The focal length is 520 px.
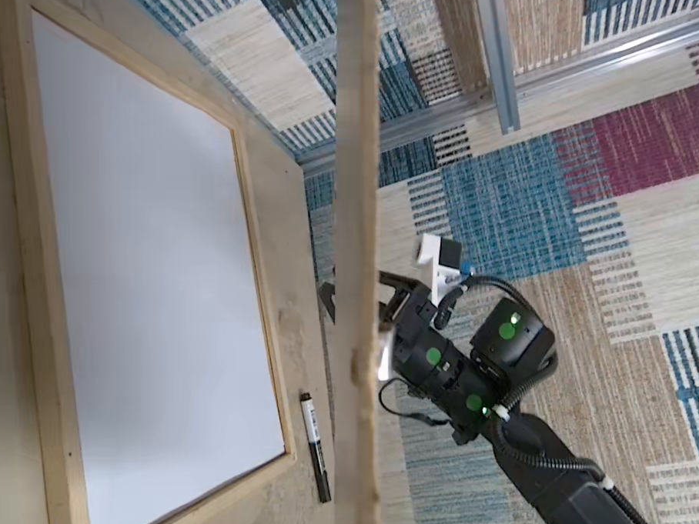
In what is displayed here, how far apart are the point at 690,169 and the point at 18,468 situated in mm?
872

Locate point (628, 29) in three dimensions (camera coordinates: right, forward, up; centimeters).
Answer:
(43.1, 79.6, 33.5)

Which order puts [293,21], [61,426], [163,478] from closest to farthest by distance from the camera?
1. [61,426]
2. [163,478]
3. [293,21]

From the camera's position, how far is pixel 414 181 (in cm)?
92.7

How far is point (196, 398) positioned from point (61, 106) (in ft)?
0.916

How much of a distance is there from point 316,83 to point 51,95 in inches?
17.59

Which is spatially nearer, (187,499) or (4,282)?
(4,282)

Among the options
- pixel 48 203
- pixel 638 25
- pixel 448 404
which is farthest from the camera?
pixel 638 25

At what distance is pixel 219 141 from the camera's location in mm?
691

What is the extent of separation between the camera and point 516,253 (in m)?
0.827

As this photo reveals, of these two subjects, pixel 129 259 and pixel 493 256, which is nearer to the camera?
pixel 129 259

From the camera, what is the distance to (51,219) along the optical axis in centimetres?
40.9

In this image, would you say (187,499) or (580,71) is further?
(580,71)

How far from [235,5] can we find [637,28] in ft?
1.980

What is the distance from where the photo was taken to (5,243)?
370mm

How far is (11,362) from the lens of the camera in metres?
0.356

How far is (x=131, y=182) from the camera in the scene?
50.8 centimetres

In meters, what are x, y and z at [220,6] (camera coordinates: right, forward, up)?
(-0.163, 0.665, 0.302)

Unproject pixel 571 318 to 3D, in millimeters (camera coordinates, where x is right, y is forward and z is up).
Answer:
(335, 770, -81)

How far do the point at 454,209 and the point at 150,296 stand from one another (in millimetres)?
548

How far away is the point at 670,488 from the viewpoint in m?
0.671

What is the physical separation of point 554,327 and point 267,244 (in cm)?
44.7

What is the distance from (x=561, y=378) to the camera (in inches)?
29.74
